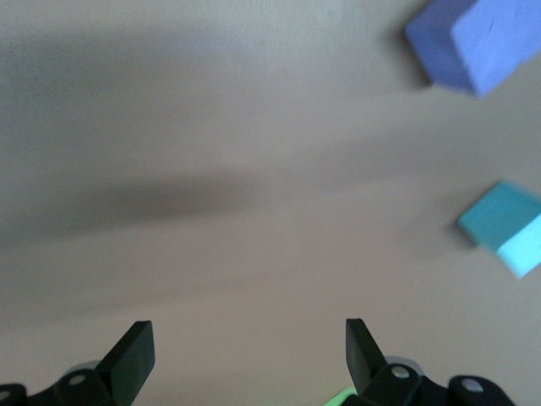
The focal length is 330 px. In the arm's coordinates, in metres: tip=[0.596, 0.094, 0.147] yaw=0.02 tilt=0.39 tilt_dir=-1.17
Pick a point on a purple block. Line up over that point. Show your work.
Purple block: at (470, 44)
Where the gripper would land: (233, 195)
Error right in the picture ≈ 0.166 m
Error up in the picture ≈ 0.123 m
Picture right, in the arm's axes = (cos(yaw), sin(yaw)) = (cos(0.02), sin(0.02)) = (1.000, 0.020)
Picture up, in the arm's axes = (-sin(yaw), cos(yaw)) = (-0.020, 1.000)
Move = error right · picture right + error up · picture up = 0.166 · (1.000, 0.020) + 0.123 · (-0.020, 1.000) = (0.164, 0.126) m
Goal = tip + move = (0.596, 0.094) + (0.164, 0.126) = (0.760, 0.220) m
Distance to move = √(0.164² + 0.126²) = 0.207 m
Lined up before moving (within 0.02 m)? 0.207 ≥ 0.02, so no
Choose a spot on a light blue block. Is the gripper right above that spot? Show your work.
Light blue block: at (502, 222)
Where the gripper would land: (233, 195)
Error right in the picture ≈ 0.257 m
Error up in the picture ≈ -0.033 m
Picture right, in the arm's axes = (cos(yaw), sin(yaw)) = (cos(0.02), sin(0.02)) = (1.000, 0.020)
Picture up, in the arm's axes = (-sin(yaw), cos(yaw)) = (-0.020, 1.000)
Move = error right · picture right + error up · picture up = 0.257 · (1.000, 0.020) + (-0.033) · (-0.020, 1.000) = (0.258, -0.028) m
Goal = tip + move = (0.596, 0.094) + (0.258, -0.028) = (0.854, 0.066) m
Distance to move = √(0.258² + (-0.028)²) = 0.260 m
Lined up (within 0.02 m)? 0.260 ≥ 0.02, so no
